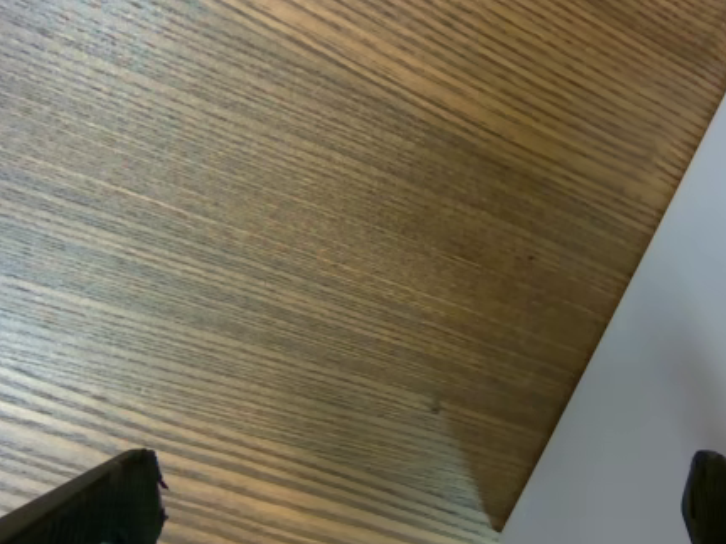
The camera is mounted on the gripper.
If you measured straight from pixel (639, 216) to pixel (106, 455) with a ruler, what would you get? About 19.1cm, straight-line.
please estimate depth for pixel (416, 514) Maybe 19.9cm.
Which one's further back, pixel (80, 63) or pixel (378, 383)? Pixel (378, 383).
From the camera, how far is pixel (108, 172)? About 16.1cm.
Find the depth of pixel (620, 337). It's 17.2cm away.
